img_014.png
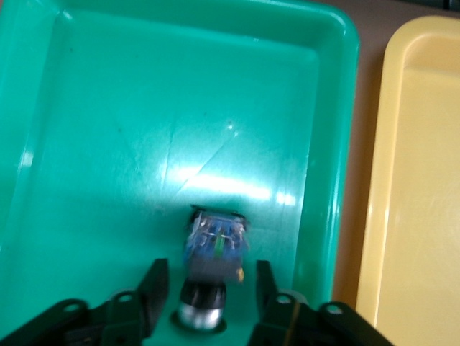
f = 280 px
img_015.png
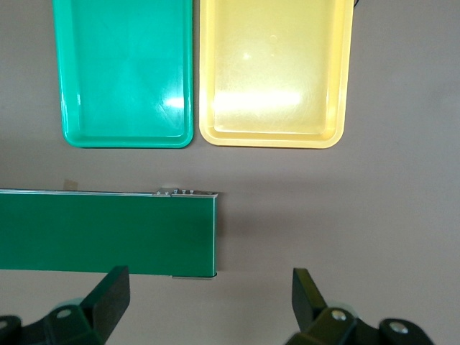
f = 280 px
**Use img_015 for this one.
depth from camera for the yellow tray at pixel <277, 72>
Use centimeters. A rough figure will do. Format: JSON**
{"answer_cm": 52}

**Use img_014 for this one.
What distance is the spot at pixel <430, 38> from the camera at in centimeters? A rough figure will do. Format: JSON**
{"answer_cm": 20}

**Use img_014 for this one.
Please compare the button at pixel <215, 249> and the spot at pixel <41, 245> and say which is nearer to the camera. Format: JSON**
{"answer": "button at pixel <215, 249>"}

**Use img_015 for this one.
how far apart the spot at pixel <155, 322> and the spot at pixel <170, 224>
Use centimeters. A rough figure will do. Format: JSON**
{"answer_cm": 26}

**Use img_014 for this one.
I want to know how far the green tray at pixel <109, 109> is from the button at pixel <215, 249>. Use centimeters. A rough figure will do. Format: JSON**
{"answer_cm": 13}

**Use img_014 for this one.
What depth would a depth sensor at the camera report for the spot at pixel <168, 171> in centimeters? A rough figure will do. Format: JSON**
{"answer_cm": 21}

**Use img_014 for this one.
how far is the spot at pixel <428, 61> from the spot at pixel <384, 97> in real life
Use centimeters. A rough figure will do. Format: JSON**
{"answer_cm": 7}

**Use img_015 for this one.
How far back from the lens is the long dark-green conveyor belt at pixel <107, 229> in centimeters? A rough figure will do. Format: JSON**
{"answer_cm": 50}

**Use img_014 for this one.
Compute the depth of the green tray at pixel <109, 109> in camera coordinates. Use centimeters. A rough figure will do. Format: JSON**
{"answer_cm": 21}

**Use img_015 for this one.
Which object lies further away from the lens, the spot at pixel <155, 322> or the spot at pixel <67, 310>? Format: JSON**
{"answer": "spot at pixel <155, 322>"}

